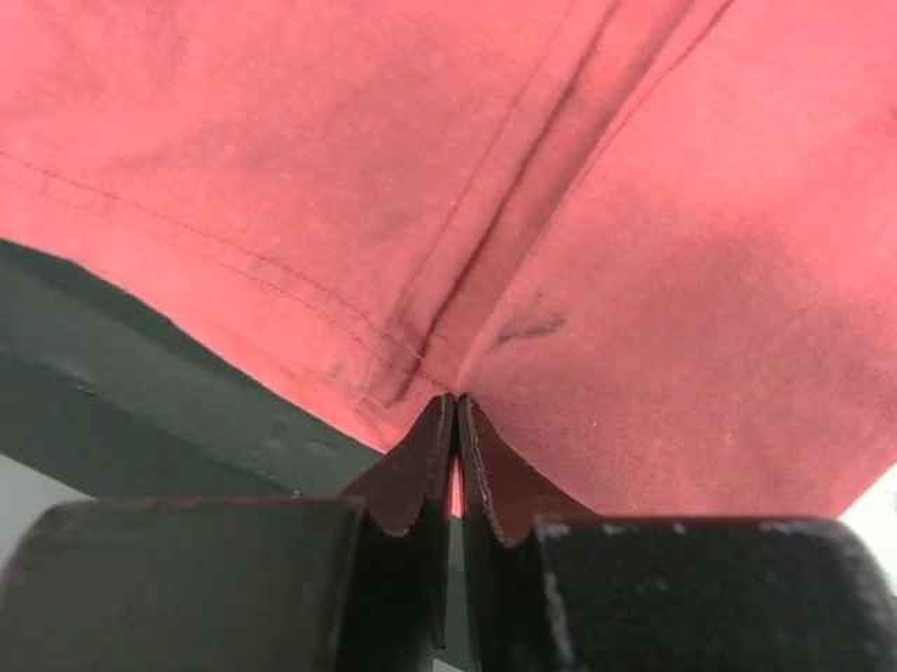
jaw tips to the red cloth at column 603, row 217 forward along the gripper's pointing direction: 3.0 centimeters
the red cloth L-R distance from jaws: Right: 3.7 centimeters
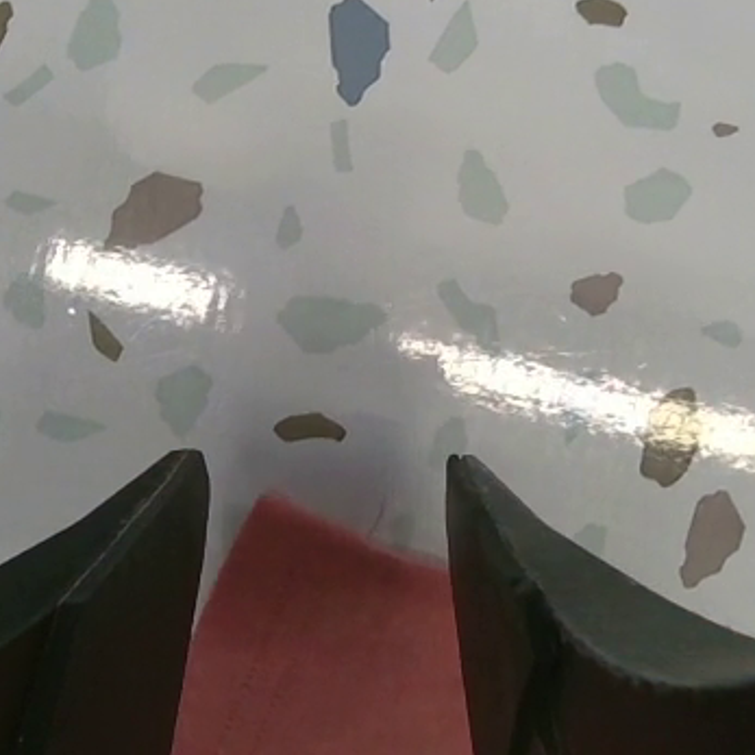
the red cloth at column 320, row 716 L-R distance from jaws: Left: 0.2 centimeters
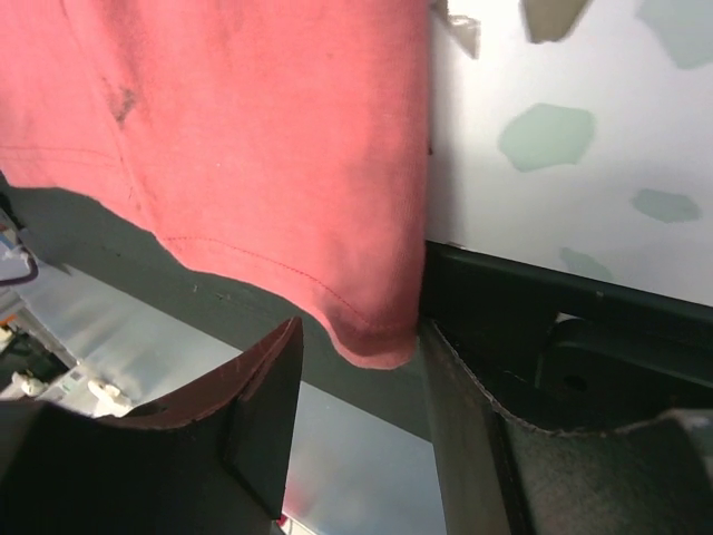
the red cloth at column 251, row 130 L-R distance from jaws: Left: 3.1 centimeters
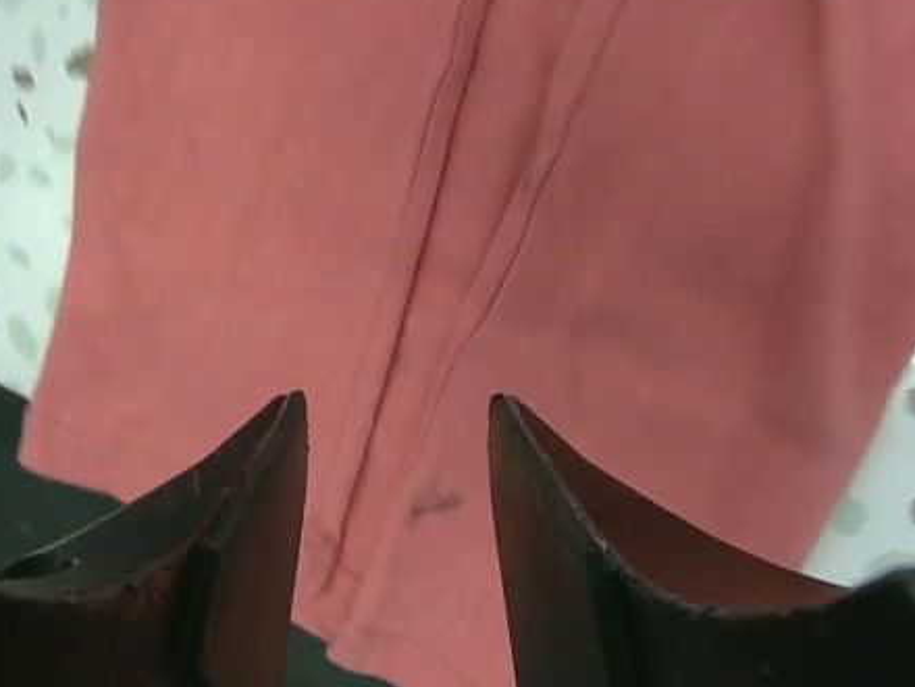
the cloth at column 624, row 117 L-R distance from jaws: Right: 5.8 centimeters
